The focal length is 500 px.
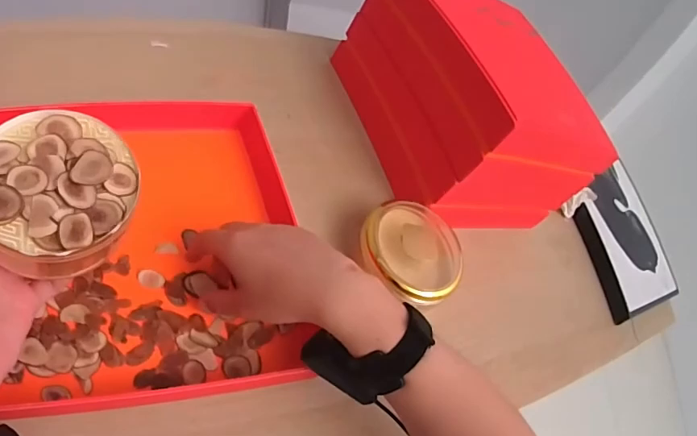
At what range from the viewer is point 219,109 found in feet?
1.624

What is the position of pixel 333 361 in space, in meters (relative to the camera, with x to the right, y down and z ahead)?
(-0.008, 0.106, 0.364)

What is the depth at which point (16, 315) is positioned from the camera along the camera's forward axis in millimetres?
267

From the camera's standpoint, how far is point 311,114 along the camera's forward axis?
0.643m

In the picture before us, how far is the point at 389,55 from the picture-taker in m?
0.619

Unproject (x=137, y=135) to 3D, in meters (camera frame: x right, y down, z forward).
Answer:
(-0.196, -0.083, 0.439)

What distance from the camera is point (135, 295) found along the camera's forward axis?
0.390 metres

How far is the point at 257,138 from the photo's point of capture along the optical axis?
51.2 cm

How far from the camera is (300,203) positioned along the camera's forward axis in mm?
536

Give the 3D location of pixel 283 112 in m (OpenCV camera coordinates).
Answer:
(-0.077, -0.133, 0.621)

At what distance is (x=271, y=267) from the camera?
341 mm

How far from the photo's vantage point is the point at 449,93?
21.47 inches
